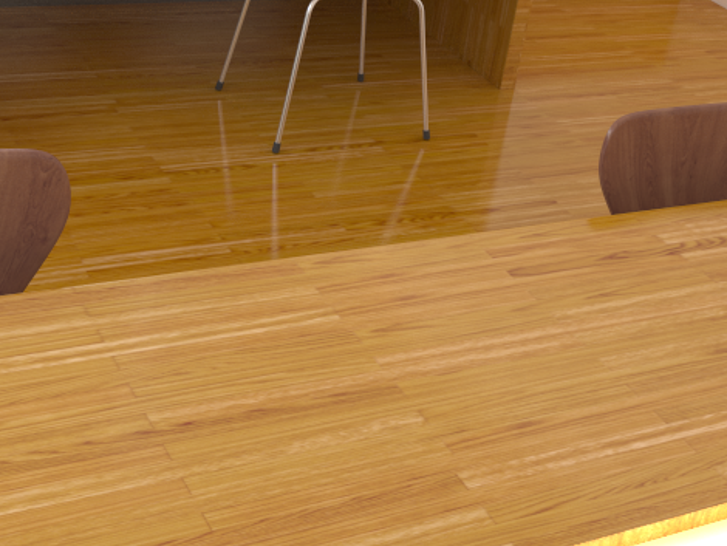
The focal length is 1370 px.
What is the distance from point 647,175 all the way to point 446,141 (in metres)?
1.49

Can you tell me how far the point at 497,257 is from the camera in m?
1.65

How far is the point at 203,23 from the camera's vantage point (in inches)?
152

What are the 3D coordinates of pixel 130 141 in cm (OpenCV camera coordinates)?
(-53, -30, 315)

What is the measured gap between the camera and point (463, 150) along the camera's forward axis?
3.37m

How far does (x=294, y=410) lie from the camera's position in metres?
1.34

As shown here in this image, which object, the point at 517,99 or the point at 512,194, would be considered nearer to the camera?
the point at 512,194

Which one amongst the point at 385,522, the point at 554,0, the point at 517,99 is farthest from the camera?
the point at 554,0

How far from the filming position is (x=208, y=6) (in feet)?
13.1

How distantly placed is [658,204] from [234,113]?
161 centimetres

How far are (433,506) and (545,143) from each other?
2.34 meters

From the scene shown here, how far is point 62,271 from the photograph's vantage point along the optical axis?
2632mm

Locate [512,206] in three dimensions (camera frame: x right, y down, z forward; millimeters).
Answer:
(343, -153, 3140)

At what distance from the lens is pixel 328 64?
373 centimetres

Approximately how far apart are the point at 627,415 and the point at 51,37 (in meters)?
2.58

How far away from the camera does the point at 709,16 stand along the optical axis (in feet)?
15.1

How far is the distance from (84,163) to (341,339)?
1.71 m

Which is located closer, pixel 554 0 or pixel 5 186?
pixel 5 186

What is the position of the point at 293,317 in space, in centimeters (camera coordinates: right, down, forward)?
(-7, 5, 148)

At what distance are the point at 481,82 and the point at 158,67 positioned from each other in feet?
2.92

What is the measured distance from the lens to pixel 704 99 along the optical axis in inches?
154

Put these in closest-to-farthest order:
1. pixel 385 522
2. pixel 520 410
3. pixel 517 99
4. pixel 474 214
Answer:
pixel 385 522
pixel 520 410
pixel 474 214
pixel 517 99

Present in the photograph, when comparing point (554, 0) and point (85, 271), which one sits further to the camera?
point (554, 0)
